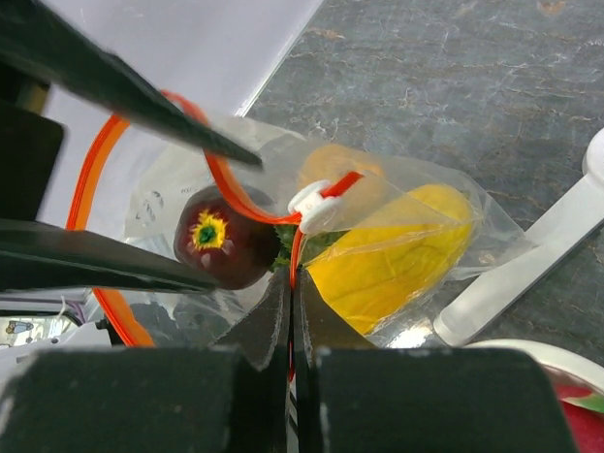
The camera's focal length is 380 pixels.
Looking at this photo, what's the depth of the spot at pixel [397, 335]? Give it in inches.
13.8 inches
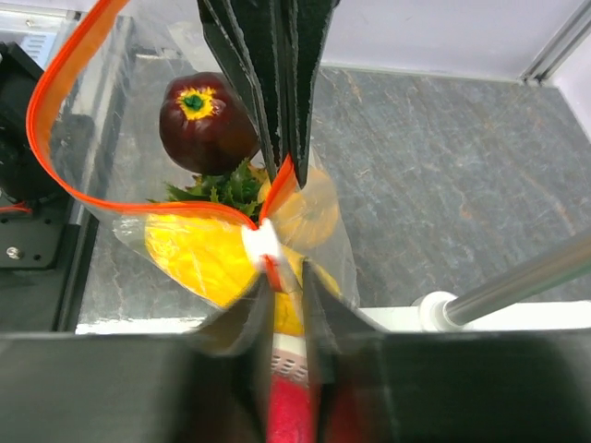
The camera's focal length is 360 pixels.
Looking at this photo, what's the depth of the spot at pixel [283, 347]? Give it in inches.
10.5 inches
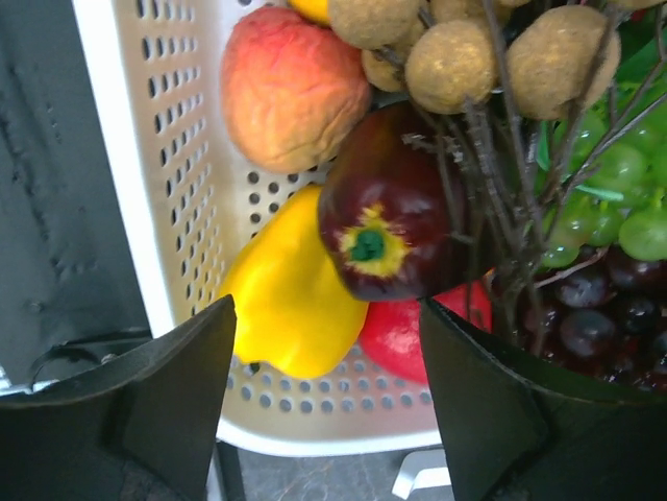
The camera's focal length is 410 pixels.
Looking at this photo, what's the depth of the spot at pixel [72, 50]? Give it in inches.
7.0 inches
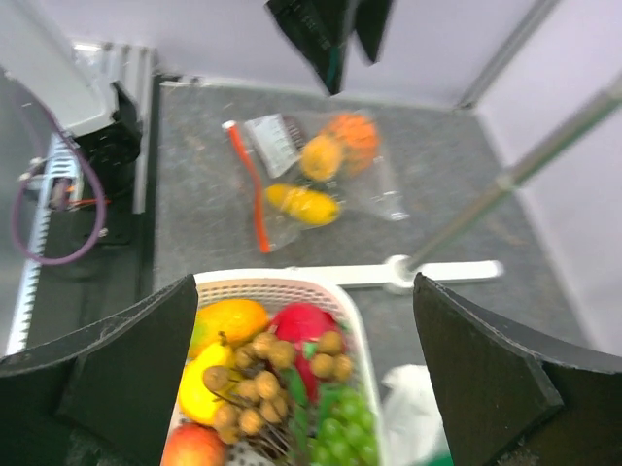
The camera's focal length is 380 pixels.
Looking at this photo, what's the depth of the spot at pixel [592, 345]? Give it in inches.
25.2 inches
